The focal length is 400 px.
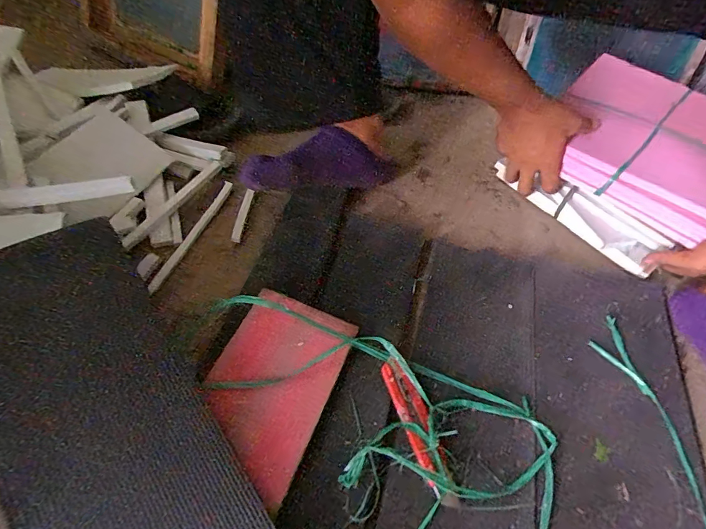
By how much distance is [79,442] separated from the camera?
439mm

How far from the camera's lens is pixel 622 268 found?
22.81 inches

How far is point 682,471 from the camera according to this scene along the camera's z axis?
1.361ft

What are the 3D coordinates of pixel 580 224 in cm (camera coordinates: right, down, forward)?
(34.1, -6.0, 60.5)

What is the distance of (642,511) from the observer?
0.40 metres

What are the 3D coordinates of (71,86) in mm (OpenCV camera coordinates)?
(-426, -270, 612)

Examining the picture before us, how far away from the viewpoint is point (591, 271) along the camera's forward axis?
22.86 inches

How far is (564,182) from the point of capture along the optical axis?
617 millimetres

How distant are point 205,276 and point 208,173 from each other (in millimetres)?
171

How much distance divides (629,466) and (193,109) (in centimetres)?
73.9

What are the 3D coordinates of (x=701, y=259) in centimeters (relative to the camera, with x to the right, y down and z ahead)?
(41.5, -0.6, 48.2)

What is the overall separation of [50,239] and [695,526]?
0.73m

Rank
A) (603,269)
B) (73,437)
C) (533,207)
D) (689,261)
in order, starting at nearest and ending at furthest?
(73,437) → (689,261) → (603,269) → (533,207)

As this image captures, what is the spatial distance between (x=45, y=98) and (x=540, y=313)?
29.37 inches

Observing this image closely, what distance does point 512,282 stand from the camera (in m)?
0.59

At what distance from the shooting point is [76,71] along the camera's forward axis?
61.8cm

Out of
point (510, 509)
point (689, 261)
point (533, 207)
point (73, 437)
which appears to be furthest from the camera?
point (533, 207)

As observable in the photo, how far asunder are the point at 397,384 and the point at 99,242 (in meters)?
0.39

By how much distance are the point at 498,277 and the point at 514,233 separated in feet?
0.27

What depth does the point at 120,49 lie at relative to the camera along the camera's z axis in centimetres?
59.4

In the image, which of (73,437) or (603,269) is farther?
(603,269)

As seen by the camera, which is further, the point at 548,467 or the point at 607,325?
the point at 607,325
